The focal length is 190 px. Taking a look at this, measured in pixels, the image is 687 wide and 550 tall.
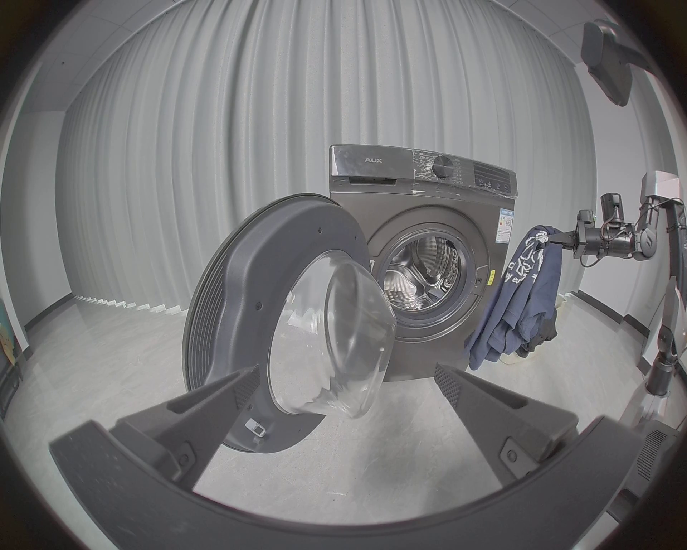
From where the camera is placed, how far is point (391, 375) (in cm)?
67.8

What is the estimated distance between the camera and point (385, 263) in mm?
525

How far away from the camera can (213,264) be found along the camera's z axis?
14.8 centimetres

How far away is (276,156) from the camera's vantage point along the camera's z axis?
0.837m

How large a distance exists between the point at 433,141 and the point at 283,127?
2.596ft

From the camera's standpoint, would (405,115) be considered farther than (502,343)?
Yes

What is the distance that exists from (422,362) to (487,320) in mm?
356

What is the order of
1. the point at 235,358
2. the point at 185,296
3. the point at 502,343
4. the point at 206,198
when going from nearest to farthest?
the point at 235,358, the point at 502,343, the point at 206,198, the point at 185,296

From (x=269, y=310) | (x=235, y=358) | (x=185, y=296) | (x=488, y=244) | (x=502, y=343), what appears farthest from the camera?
(x=185, y=296)

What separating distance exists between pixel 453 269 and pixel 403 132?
748 millimetres

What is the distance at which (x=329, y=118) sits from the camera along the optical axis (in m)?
0.770

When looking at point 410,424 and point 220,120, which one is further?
point 220,120

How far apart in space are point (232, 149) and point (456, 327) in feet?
4.397

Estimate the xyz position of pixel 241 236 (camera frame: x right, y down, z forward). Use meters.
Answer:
(-0.098, -0.036, 0.166)

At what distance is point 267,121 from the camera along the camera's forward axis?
75.5cm

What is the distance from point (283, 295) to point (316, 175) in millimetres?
868

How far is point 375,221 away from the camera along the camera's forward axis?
1.567ft

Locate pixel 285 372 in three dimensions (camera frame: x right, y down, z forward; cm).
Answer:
(-6.9, 11.9, 20.2)

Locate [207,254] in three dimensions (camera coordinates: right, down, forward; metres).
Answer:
(-0.836, -0.117, 0.996)

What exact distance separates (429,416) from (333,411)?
581 millimetres

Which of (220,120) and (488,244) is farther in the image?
(220,120)

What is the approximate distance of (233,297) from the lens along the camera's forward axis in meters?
0.156

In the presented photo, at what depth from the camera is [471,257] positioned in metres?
0.513
